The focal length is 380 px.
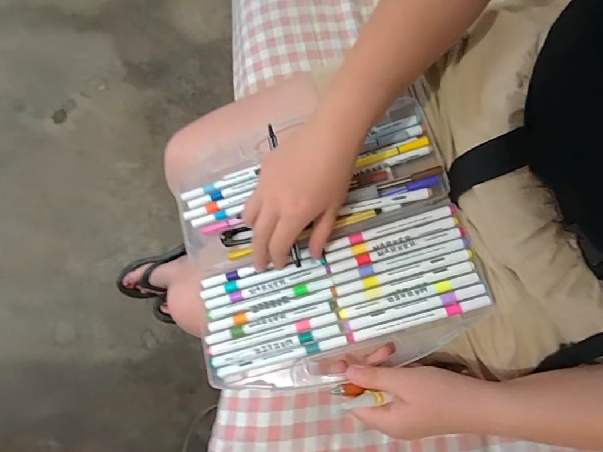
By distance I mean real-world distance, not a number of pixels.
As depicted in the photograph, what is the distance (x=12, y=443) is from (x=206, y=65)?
3.306 feet

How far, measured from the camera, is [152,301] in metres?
0.919

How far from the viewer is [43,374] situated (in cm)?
87.2

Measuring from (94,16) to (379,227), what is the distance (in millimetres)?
1154

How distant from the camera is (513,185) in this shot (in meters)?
0.312

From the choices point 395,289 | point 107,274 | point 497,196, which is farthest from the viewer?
point 107,274

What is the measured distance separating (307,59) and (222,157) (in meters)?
0.228

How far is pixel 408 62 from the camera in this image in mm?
320

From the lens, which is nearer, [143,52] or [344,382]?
[344,382]

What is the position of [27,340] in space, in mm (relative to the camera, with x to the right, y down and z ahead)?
(-630, 265, 903)

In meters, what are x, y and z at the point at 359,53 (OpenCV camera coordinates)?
(0.048, -0.141, 0.316)

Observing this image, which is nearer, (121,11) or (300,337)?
(300,337)

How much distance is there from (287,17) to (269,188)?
369mm

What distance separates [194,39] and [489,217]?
105.7 cm

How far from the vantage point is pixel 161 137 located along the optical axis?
3.481 ft

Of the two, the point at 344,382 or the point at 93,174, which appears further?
the point at 93,174

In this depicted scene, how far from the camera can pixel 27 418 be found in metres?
0.831

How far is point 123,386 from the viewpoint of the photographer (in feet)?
2.745

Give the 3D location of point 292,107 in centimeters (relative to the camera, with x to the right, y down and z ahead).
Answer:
(-1.0, -13.2, 43.3)

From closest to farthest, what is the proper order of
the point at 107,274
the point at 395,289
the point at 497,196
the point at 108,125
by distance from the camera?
the point at 497,196
the point at 395,289
the point at 107,274
the point at 108,125

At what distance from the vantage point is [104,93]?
42.25 inches

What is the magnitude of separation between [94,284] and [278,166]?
803mm

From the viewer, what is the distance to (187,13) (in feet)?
3.672
